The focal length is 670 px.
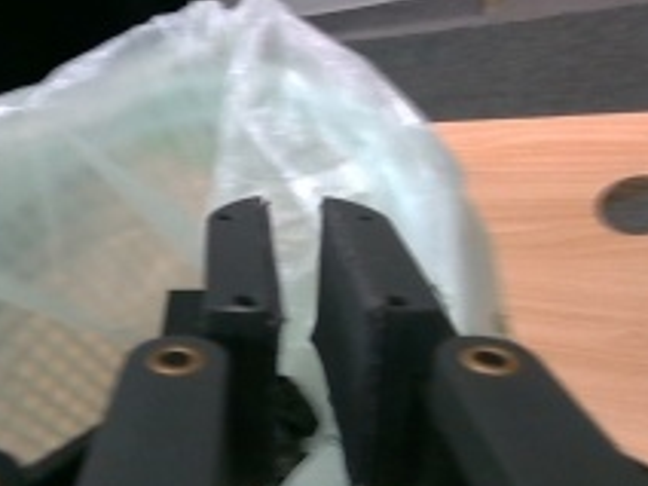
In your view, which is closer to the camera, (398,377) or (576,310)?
(398,377)

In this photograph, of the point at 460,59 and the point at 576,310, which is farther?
the point at 460,59

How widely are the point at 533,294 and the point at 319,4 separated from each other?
4.653 ft

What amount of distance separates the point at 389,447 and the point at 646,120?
19.09 inches

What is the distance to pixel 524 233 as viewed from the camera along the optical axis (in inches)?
19.44

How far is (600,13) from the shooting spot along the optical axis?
1464 millimetres

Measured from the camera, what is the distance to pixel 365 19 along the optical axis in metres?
1.716

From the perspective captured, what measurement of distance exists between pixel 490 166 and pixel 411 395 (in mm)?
486

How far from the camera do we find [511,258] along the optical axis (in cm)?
48.6

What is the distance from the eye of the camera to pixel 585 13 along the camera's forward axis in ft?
4.877

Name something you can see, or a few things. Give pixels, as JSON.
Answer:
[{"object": "bag", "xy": [93, 258]}]

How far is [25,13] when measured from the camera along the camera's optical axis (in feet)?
4.362

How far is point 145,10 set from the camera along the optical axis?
5.031 ft

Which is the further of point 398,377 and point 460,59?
point 460,59

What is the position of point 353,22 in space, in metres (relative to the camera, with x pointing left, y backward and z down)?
(-0.073, -1.728, -0.574)

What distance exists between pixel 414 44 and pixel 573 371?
141.2 cm

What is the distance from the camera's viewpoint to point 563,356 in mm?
424

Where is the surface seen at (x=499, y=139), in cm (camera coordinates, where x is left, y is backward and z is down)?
(-13.9, -55.5, -8.4)
